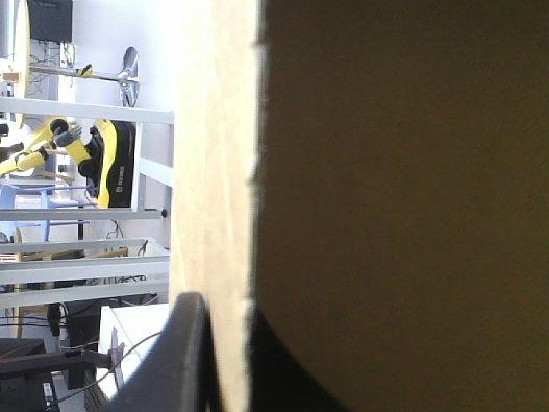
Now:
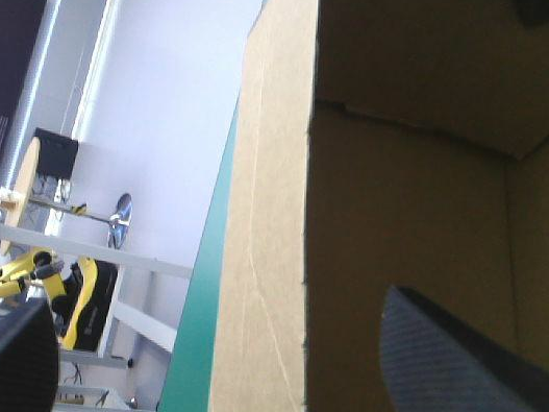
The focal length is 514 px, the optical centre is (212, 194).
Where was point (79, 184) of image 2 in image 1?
[81, 44]
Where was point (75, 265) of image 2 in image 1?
[93, 128]
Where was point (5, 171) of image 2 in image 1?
[3, 42]
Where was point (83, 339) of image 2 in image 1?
[116, 197]
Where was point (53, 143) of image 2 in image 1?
[43, 4]
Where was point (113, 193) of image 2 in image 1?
[116, 49]
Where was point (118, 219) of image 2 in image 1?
[127, 76]
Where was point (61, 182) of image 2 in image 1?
[64, 45]
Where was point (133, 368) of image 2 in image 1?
[167, 217]
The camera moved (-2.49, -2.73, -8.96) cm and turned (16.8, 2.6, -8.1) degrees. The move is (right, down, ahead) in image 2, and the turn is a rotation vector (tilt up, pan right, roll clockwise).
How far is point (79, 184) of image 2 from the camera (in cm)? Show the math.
In image 1: (81, 44)
Lens distortion: small
With the camera's turn undone = (81, 44) rotated by (-16.8, -2.6, 8.1) degrees = (74, 180)
Disparity in x = 74 − 79 = -5 px, too small to triangulate
Estimated depth ≈ 520.6 cm
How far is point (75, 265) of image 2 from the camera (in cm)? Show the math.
In image 1: (93, 128)
Lens distortion: small
With the camera's turn undone = (93, 128) rotated by (-16.8, -2.6, 8.1) degrees = (68, 261)
Disparity in x = 68 − 75 = -7 px, too small to triangulate
Estimated depth ≈ 368.9 cm
